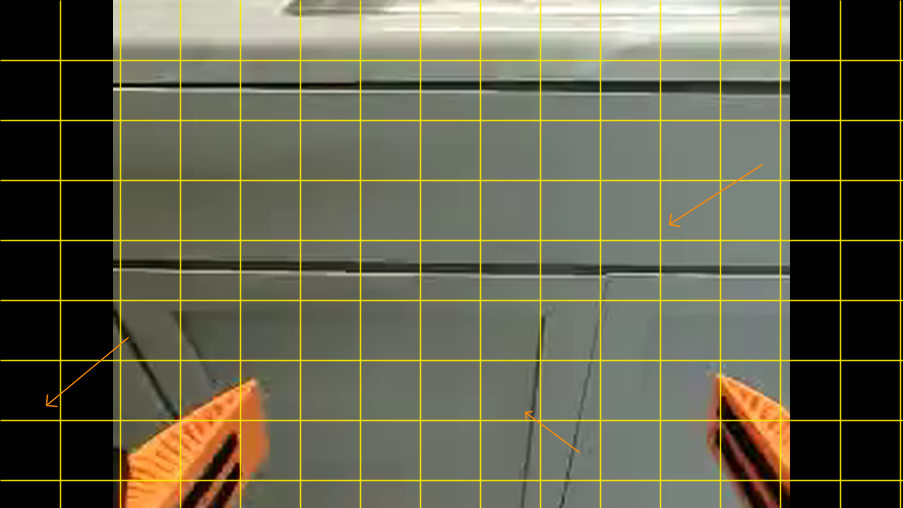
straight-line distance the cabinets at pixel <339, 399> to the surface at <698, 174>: 17.2 inches
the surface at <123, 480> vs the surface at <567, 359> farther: The surface at <567, 359>
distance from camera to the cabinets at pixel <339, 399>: 25.1 inches
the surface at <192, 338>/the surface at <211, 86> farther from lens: The surface at <192, 338>
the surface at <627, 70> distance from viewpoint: 14.5 inches
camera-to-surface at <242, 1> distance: 16.6 inches
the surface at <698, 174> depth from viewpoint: 16.5 inches
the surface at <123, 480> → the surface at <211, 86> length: 12.8 inches
